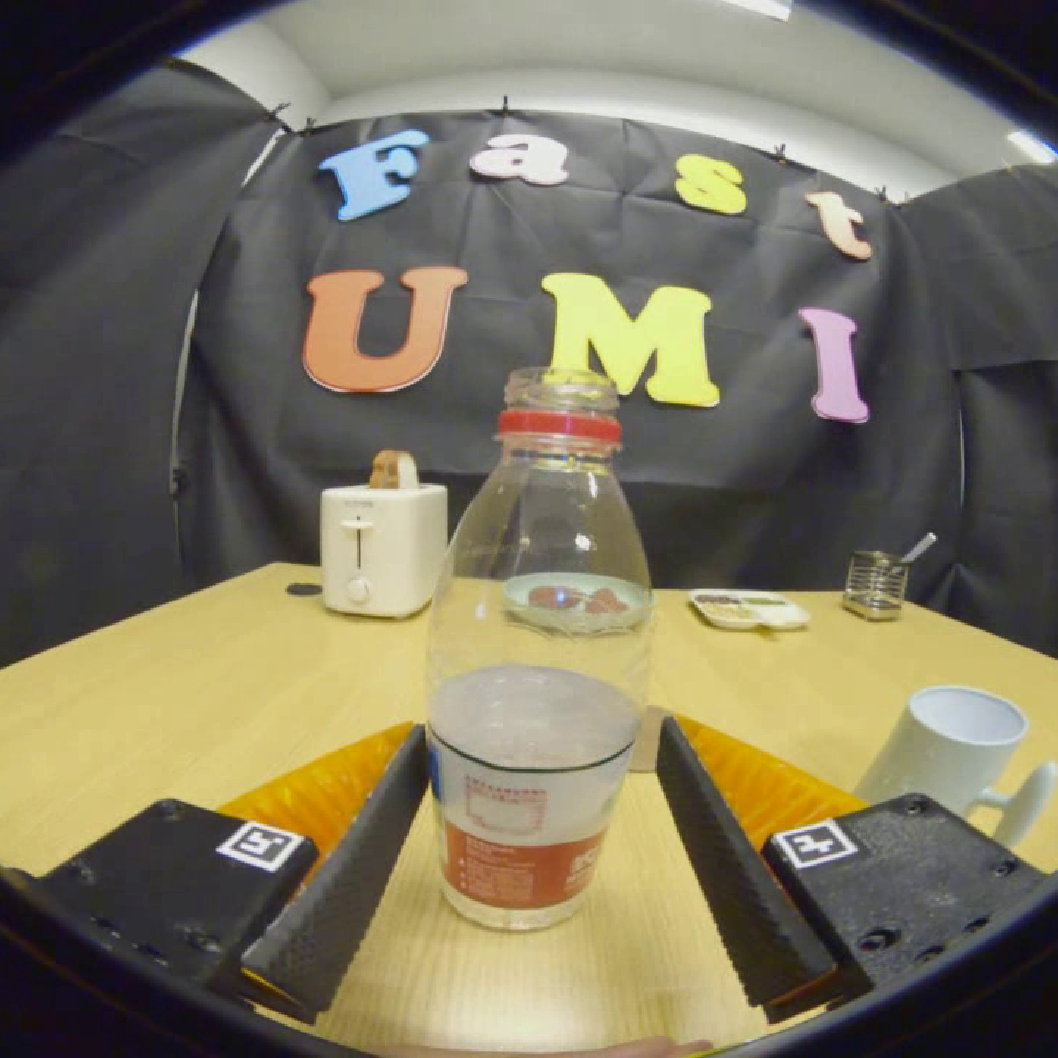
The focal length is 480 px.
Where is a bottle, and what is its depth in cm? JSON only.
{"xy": [542, 614], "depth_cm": 10.7}
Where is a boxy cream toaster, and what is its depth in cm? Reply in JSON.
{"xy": [385, 516], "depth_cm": 49.4}
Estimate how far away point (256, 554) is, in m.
0.77
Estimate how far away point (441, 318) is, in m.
0.76
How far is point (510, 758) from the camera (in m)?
0.11
